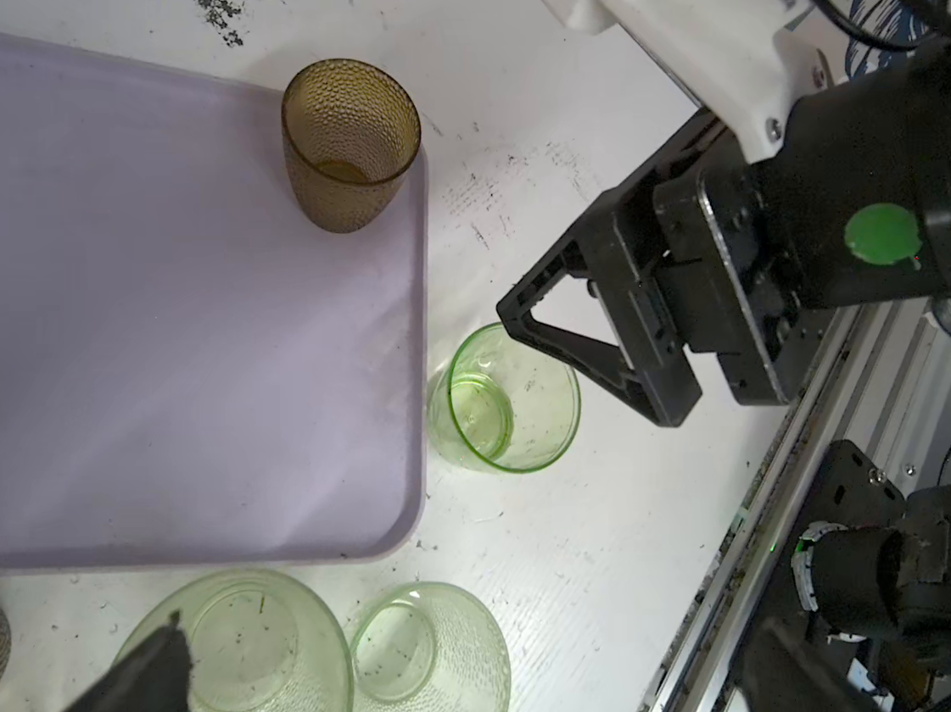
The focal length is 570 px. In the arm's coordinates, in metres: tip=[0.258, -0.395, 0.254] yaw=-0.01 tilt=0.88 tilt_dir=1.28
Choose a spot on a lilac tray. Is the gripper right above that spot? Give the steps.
Lilac tray: pixel (21, 339)
Where the gripper would land: (321, 591)
Offset right in the image ≈ -0.161 m
Offset up in the image ≈ 0.115 m
Image right, in the arm's axes = (cos(yaw), sin(yaw)) = (cos(-0.01), sin(-0.01)) = (1.000, -0.010)
Image up, in the arm's axes = (-sin(yaw), cos(yaw)) = (0.010, 1.000)
Move = offset right * image right + offset up * image up = -0.161 * (1.000, -0.010) + 0.115 * (0.010, 1.000) = (-0.160, 0.117) m
New position = tip + move = (0.258, -0.395) + (-0.160, 0.117) = (0.098, -0.278) m
Distance to move = sqrt((-0.160)^2 + 0.117^2) = 0.198 m
Lined up (within 0.02 m)? 0.198 >= 0.02, so no
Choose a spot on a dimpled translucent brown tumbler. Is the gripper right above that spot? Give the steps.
Dimpled translucent brown tumbler: pixel (349, 109)
Where the gripper would land: (321, 591)
Offset right in the image ≈ -0.009 m, after correcting for the viewing angle (in raw pixels, the point is right of the landing spot)
Offset up in the image ≈ 0.251 m
Image right, in the arm's axes = (cos(yaw), sin(yaw)) = (cos(-0.01), sin(-0.01)) = (1.000, -0.010)
Image up, in the arm's axes = (-sin(yaw), cos(yaw)) = (0.010, 1.000)
Move = offset right * image right + offset up * image up = -0.009 * (1.000, -0.010) + 0.251 * (0.010, 1.000) = (-0.006, 0.251) m
New position = tip + move = (0.258, -0.395) + (-0.006, 0.251) = (0.252, -0.144) m
Distance to move = sqrt((-0.006)^2 + 0.251^2) = 0.251 m
Lined up (within 0.02 m)? 0.251 >= 0.02, so no
